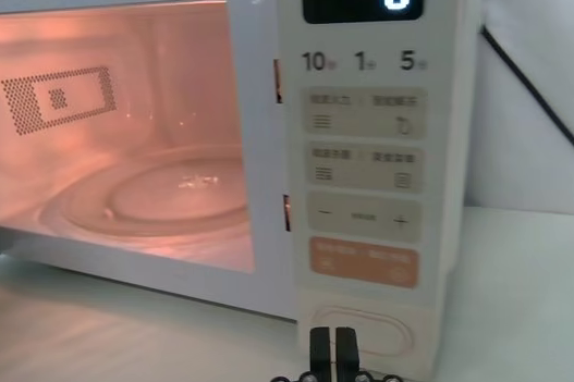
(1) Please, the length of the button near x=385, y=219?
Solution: 5.7 cm
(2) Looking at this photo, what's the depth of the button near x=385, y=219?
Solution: 21.1 cm
